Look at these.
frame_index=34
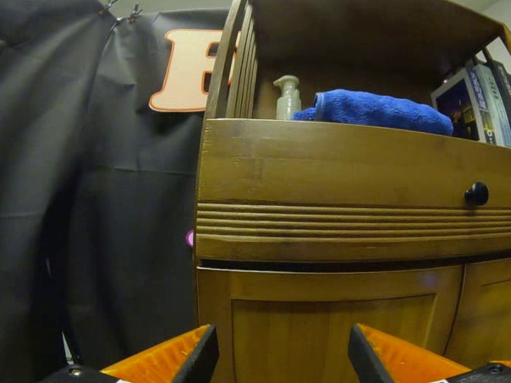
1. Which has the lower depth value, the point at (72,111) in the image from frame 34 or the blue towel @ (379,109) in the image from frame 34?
the blue towel @ (379,109) in the image from frame 34
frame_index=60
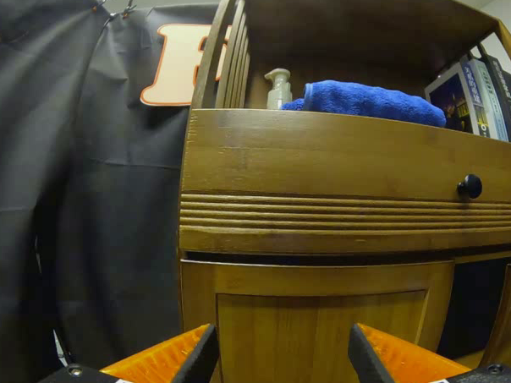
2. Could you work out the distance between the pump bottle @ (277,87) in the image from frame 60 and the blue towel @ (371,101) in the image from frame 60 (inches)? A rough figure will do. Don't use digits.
ten inches
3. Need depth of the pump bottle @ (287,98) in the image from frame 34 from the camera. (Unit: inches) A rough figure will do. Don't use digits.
nineteen inches
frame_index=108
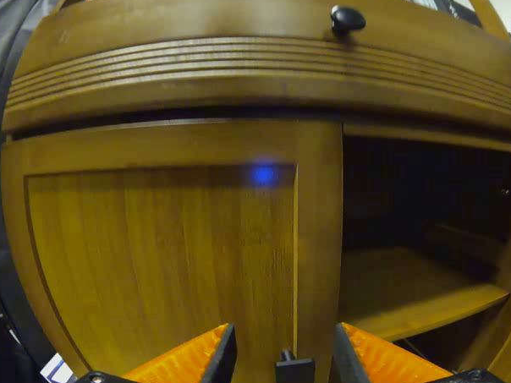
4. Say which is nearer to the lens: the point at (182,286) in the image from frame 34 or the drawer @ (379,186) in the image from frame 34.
the drawer @ (379,186) in the image from frame 34
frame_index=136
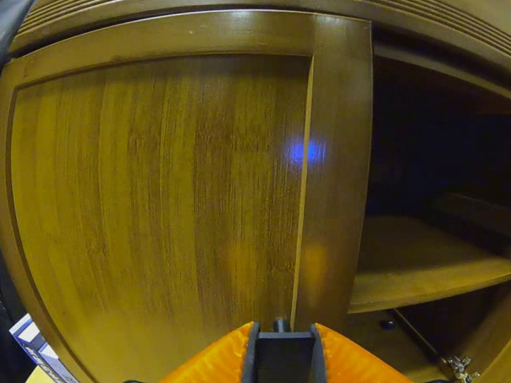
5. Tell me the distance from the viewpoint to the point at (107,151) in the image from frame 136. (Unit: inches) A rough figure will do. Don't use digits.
five inches
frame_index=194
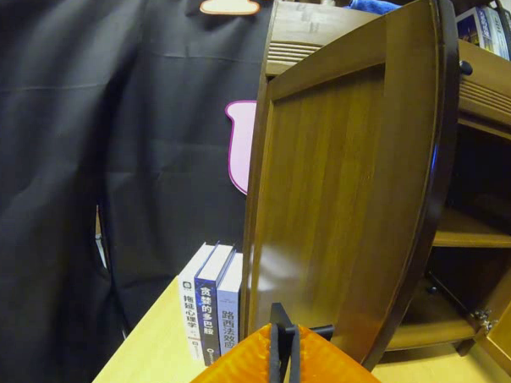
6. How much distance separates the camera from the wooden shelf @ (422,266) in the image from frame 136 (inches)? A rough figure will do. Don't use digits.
nine inches
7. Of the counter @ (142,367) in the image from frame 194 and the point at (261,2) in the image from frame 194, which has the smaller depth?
the counter @ (142,367) in the image from frame 194
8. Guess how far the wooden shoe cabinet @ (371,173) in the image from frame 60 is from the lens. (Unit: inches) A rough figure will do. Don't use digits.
eight inches
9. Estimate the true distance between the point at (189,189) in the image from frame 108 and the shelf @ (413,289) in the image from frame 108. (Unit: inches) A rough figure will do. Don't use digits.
twelve inches
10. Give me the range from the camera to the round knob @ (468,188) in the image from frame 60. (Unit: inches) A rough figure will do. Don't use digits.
eight inches
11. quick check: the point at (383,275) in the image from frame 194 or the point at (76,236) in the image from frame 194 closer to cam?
the point at (383,275) in the image from frame 194
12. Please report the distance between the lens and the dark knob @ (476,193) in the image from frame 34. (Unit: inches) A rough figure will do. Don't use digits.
eight inches
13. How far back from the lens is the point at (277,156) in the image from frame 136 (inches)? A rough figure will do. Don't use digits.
five inches
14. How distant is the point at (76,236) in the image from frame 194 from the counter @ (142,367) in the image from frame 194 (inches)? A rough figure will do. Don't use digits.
fourteen inches
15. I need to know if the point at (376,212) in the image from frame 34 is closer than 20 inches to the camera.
yes
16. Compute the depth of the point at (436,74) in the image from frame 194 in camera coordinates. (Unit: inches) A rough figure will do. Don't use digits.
three inches
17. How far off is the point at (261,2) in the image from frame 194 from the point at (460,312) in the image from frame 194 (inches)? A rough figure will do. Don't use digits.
forty-four inches
